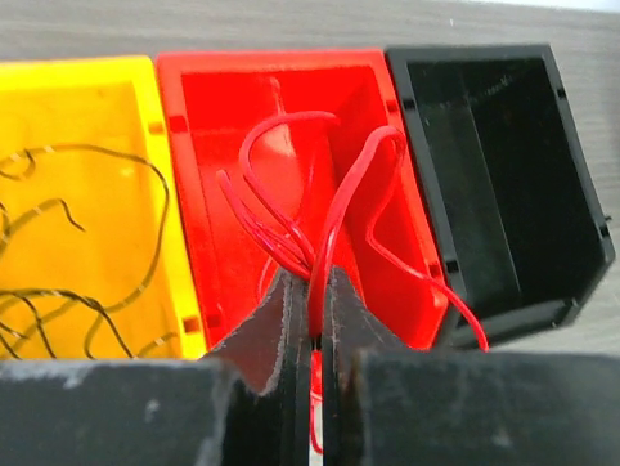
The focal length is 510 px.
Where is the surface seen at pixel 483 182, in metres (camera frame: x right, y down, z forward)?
(0.126, -0.037, 0.364)

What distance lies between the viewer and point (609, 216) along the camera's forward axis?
1.295 ft

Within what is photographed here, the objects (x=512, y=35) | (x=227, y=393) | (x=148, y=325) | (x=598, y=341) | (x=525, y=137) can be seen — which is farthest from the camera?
(x=512, y=35)

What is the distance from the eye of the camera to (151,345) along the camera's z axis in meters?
0.271

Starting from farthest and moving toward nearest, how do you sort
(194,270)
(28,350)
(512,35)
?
(512,35)
(28,350)
(194,270)

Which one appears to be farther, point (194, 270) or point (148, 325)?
point (148, 325)

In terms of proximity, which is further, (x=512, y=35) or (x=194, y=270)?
(x=512, y=35)

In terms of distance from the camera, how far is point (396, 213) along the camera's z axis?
10.48 inches

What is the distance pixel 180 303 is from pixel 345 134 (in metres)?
0.148

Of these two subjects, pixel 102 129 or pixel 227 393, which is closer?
pixel 227 393

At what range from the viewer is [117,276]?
0.277 meters

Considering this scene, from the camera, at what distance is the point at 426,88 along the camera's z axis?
1.032ft

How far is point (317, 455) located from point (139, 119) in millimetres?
208

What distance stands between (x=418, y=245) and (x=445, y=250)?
1.4 cm

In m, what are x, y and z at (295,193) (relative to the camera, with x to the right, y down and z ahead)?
(-0.009, -0.025, 0.316)

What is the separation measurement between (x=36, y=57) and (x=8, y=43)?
16 millimetres

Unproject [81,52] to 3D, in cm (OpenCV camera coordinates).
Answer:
(-13.6, -10.8, 29.9)

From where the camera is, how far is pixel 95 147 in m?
0.280

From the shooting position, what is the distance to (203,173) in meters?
0.296

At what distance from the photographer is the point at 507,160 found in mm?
348

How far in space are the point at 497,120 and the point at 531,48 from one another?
5.8cm

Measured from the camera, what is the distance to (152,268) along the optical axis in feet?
0.909

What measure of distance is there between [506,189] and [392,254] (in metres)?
0.131
